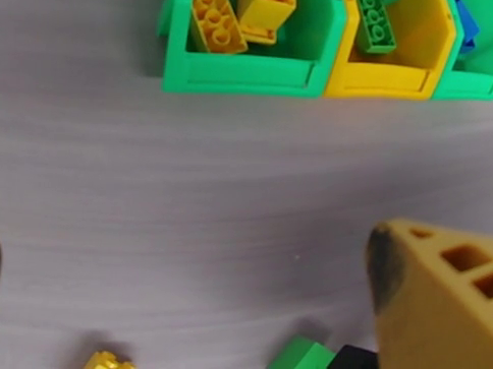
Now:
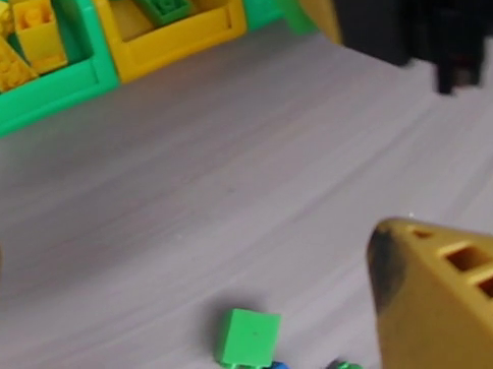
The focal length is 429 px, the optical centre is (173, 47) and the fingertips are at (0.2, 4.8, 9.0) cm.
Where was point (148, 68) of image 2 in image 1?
[346, 94]
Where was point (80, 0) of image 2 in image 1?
[335, 5]
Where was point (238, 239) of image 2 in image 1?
[338, 278]
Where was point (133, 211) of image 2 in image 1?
[273, 218]
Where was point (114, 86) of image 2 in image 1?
[313, 97]
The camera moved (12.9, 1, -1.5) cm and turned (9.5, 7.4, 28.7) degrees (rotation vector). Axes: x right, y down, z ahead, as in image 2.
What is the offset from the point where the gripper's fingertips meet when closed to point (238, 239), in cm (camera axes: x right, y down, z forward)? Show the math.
Match in image 1: (338, 278)
Lens distortion: too large to triangulate
Depth by eye ~ 28.5 cm
Right of the camera ~ 4.7 cm
Down from the camera ~ 14.0 cm
Offset = (right, down, depth) - fingertips = (4.7, 14.0, 28.5) - (0.2, 4.8, 9.0) = (4.5, 9.2, 19.5) cm
Between the fingers? no
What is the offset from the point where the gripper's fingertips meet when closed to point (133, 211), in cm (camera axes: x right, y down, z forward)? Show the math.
Match in image 1: (273, 218)
Lens distortion: too large to triangulate
Depth by eye ~ 29.3 cm
Right of the camera ~ -2.9 cm
Down from the camera ~ 12.0 cm
Offset = (right, down, depth) - fingertips = (-2.9, 12.0, 29.3) - (0.2, 4.8, 9.0) = (-3.1, 7.2, 20.3) cm
Between the fingers? no
